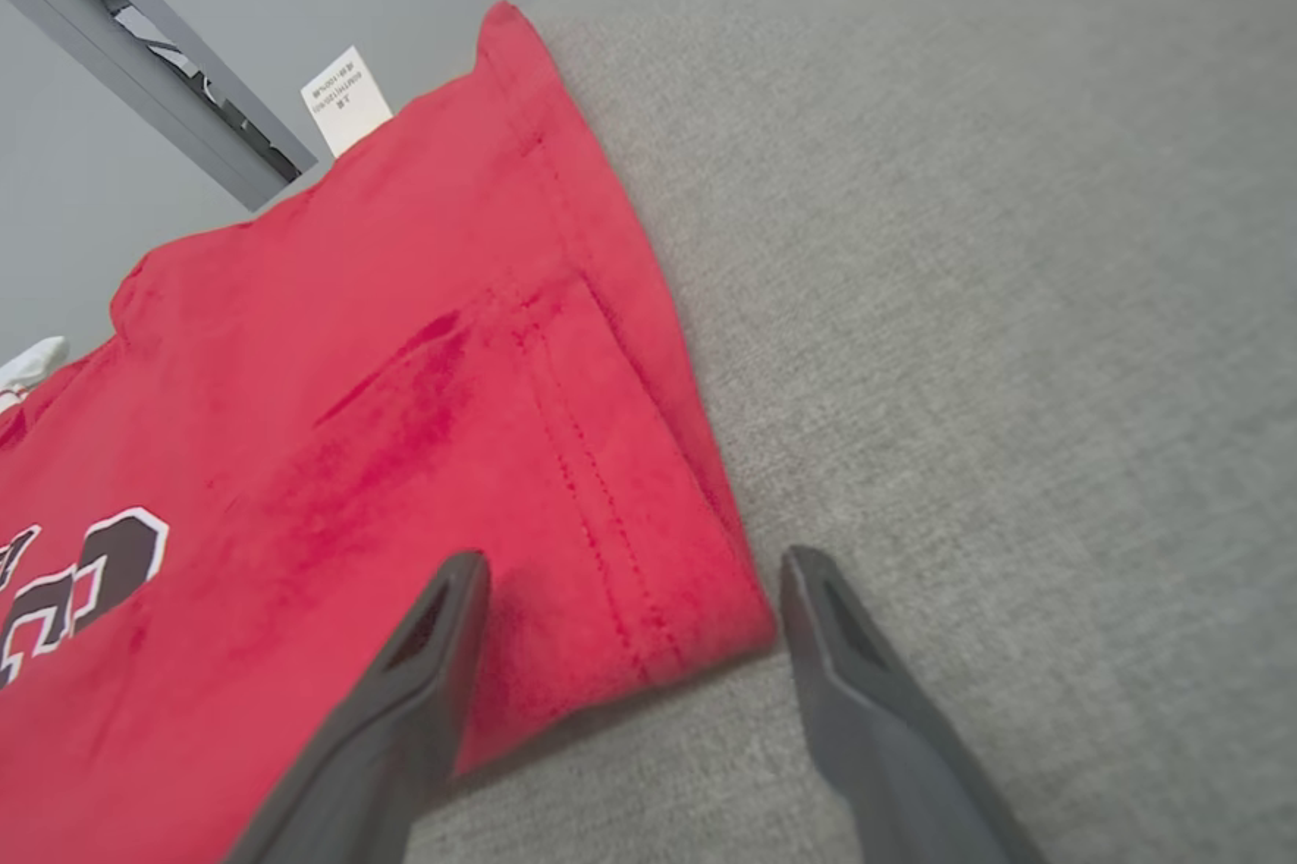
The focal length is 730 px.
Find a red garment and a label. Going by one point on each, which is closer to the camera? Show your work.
Red garment: at (386, 389), depth ≈ 14.3 cm
Label: at (341, 96), depth ≈ 24.1 cm
Depths: 14.3 < 24.1
Answer: red garment
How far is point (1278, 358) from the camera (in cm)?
8.3
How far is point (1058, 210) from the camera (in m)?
0.105
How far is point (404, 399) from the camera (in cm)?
14.1
